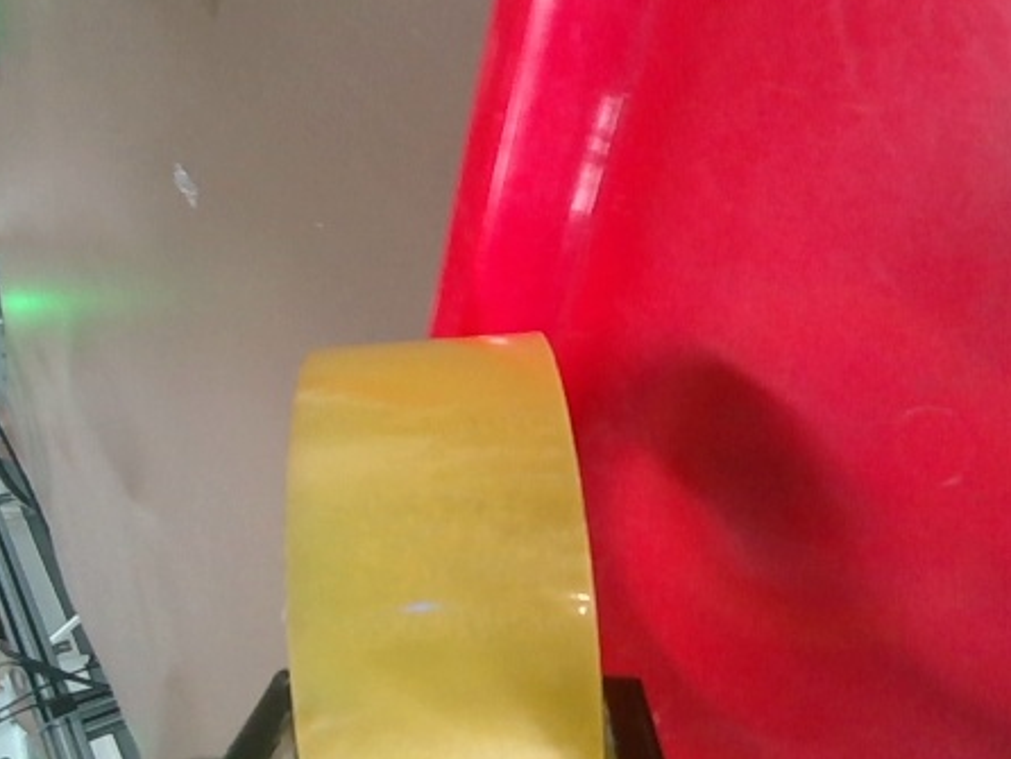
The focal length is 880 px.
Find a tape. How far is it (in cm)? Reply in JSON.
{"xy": [440, 603], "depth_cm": 12.9}
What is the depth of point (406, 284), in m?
0.326
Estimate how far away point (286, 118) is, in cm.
37.8
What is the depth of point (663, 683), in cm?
25.4
